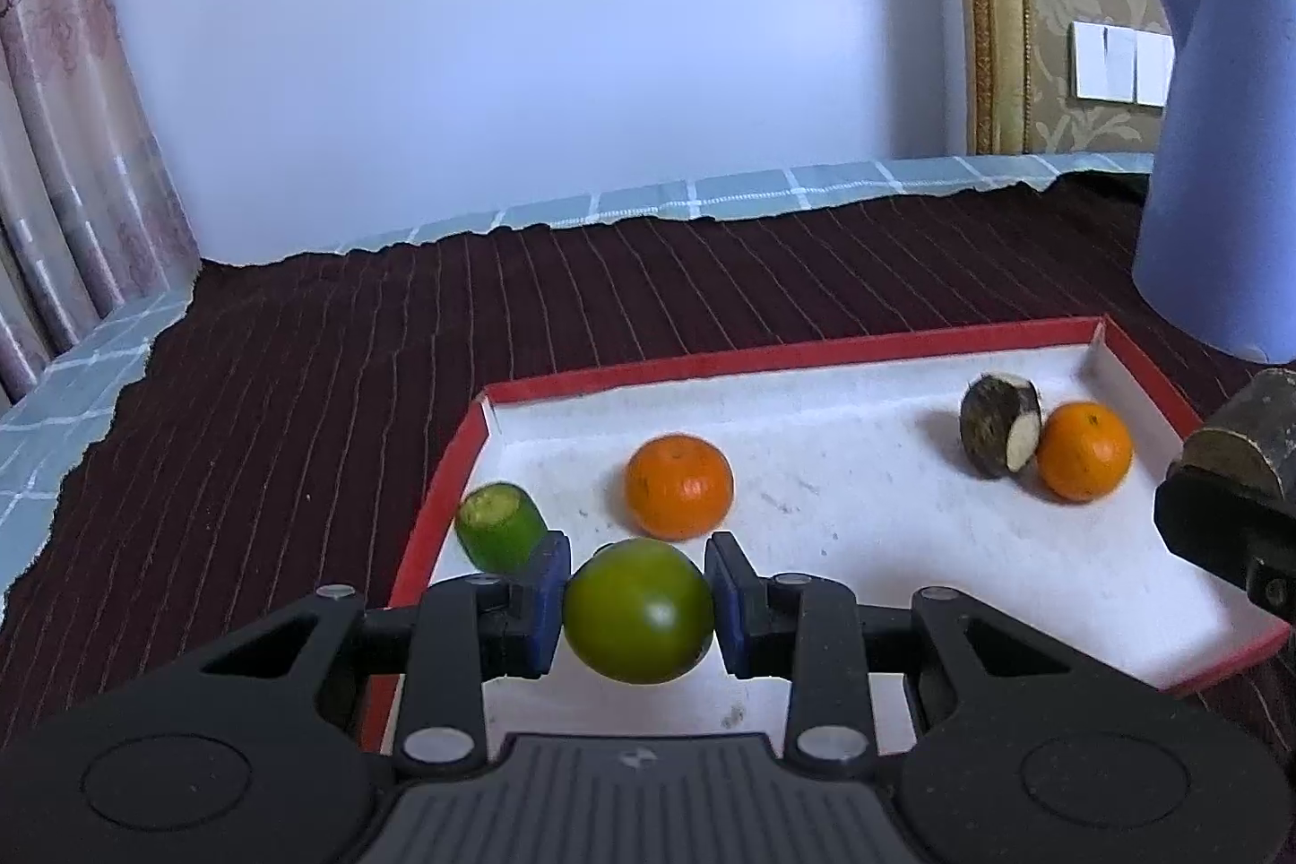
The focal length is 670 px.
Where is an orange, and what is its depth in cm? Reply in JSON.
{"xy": [676, 476], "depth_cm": 24.9}
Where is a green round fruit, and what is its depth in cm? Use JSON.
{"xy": [635, 605], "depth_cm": 11.8}
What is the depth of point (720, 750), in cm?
6.2
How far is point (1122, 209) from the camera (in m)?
0.442
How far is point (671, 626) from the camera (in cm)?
11.7
